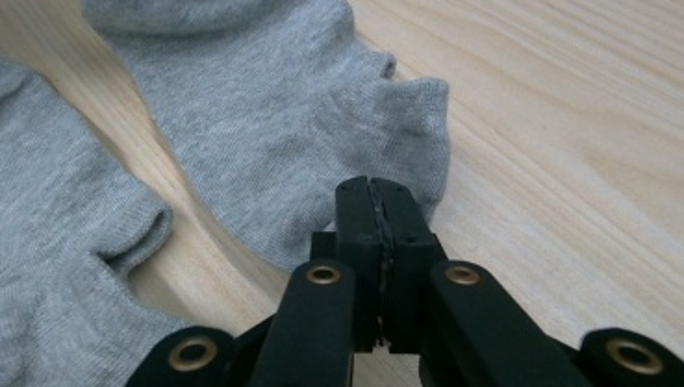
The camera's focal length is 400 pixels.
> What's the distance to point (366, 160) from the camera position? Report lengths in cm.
Looks like 10.2 cm.
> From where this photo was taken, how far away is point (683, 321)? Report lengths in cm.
Estimated at 10.7 cm.
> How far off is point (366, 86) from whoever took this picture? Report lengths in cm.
It's roughly 10.5 cm from the lens.
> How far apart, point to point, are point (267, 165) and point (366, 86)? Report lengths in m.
I'd say 0.033 m.
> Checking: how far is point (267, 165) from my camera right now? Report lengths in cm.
10.5 cm from the camera.
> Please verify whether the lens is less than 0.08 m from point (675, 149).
no
